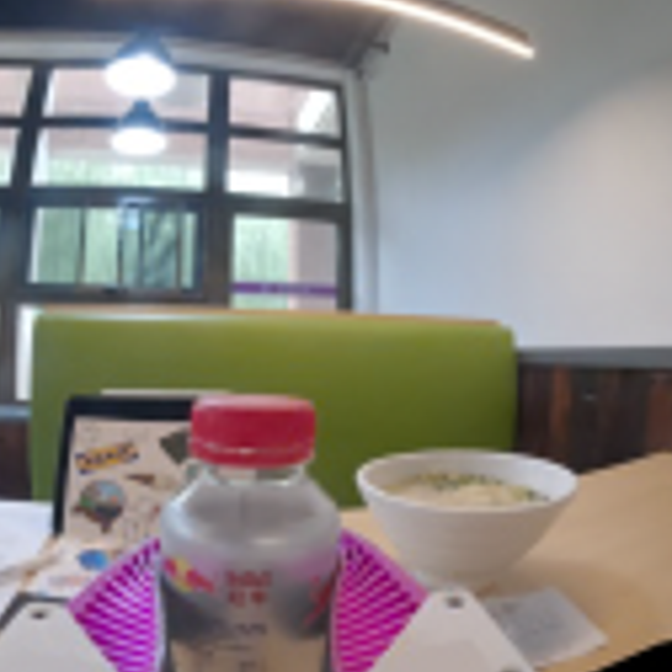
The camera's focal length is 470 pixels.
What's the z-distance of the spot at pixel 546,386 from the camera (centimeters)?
120.5 cm
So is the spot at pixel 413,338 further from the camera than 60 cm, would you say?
yes
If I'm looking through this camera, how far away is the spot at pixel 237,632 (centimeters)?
11.2 cm
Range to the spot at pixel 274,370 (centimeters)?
110.2 cm
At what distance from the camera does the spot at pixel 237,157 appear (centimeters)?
280.6 cm
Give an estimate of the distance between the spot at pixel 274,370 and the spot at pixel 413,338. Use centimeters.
38.1 cm
